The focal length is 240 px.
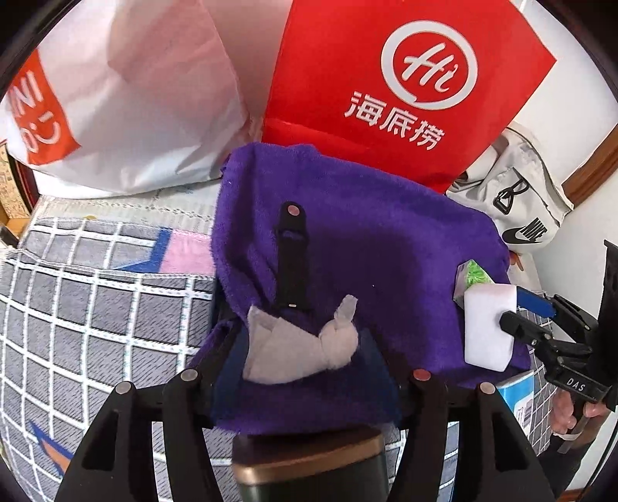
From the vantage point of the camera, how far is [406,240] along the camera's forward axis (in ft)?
0.756

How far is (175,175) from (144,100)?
7.6 centimetres

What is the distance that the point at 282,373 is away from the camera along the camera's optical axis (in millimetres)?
134

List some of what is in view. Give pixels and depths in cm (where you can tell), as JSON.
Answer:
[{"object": "small grey-white cloth", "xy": [297, 348], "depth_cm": 14.0}, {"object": "checked grey bedsheet", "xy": [89, 290]}, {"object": "dark box", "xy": [309, 463], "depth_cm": 8.2}, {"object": "white plastic bag", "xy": [116, 100]}, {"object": "red paper bag", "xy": [406, 89], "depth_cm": 13.9}, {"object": "purple towel", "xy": [379, 247], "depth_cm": 21.6}]

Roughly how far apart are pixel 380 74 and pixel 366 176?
9.9 cm

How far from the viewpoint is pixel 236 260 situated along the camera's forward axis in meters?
0.145

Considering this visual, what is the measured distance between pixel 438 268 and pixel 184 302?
245mm

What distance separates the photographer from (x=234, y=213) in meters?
0.154

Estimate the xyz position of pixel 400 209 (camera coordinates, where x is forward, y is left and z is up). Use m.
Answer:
(0.235, -0.102, 0.064)

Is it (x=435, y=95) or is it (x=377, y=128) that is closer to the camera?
(x=435, y=95)

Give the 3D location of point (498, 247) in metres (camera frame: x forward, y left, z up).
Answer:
(0.244, -0.262, 0.029)

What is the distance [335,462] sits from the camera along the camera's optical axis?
84mm

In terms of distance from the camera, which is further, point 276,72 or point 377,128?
point 377,128

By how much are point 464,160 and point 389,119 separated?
4.07 inches

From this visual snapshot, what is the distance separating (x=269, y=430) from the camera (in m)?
0.105

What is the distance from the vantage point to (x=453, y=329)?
204 mm

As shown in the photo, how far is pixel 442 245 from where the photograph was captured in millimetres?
246

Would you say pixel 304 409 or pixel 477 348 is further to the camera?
pixel 477 348
